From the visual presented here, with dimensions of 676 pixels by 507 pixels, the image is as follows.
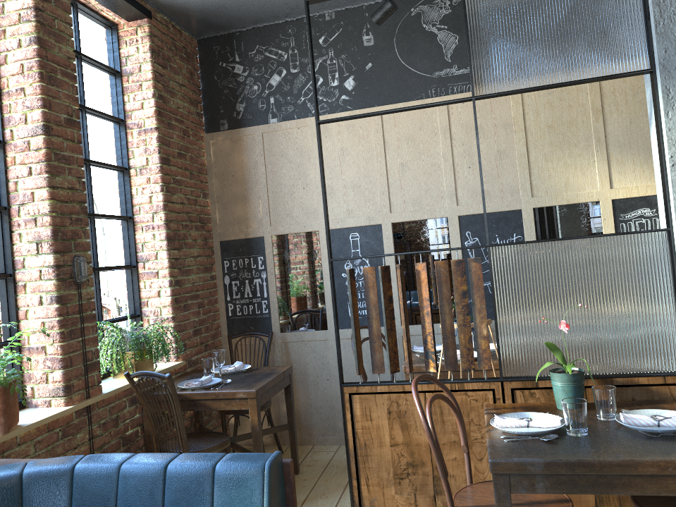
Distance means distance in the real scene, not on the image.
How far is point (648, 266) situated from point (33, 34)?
307 cm

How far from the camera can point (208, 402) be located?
3577mm

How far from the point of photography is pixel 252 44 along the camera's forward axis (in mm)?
4893

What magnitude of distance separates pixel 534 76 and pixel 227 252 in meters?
2.88

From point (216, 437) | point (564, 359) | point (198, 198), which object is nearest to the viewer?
point (564, 359)

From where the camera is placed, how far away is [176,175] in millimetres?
4404

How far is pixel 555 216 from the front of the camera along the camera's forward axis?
14.6 ft

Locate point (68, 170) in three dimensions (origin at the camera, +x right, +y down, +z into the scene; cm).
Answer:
(-142, -43, 316)

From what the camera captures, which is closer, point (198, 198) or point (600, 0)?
point (600, 0)

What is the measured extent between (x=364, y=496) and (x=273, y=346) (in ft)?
6.77

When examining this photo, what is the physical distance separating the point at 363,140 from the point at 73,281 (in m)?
2.43

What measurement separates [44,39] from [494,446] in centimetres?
282

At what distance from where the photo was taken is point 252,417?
3520 millimetres

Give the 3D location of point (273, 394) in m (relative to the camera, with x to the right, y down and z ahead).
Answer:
(-0.39, 0.87, 3.83)

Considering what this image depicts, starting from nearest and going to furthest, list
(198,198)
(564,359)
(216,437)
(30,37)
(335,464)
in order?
(564,359) < (30,37) < (216,437) < (335,464) < (198,198)

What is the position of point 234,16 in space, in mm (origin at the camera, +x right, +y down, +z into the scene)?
(-790, -1800, 4640)

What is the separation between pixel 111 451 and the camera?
3.33 meters

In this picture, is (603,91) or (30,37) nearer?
(30,37)

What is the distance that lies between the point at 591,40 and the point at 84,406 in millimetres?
2932

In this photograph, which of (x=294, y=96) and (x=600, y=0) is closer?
(x=600, y=0)

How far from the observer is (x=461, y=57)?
4.57 metres

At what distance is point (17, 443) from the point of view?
265 centimetres

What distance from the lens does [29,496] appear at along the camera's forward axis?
1994 mm
